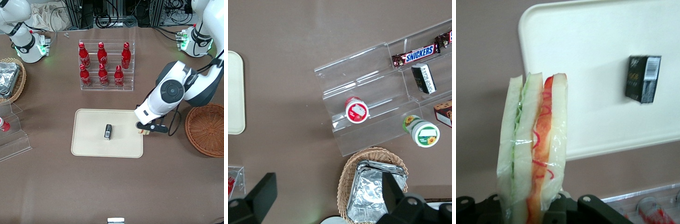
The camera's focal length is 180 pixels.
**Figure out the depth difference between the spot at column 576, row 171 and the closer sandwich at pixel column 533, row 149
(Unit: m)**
0.275

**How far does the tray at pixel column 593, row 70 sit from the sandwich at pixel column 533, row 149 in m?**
0.249

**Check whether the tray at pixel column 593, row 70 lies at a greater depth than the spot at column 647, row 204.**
Nope.

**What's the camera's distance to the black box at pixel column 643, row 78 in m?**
0.292

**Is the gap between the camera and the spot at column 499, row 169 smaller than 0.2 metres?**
Yep.

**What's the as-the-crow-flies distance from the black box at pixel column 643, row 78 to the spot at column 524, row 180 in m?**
0.258

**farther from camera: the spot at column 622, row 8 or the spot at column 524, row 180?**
spot at column 622, row 8

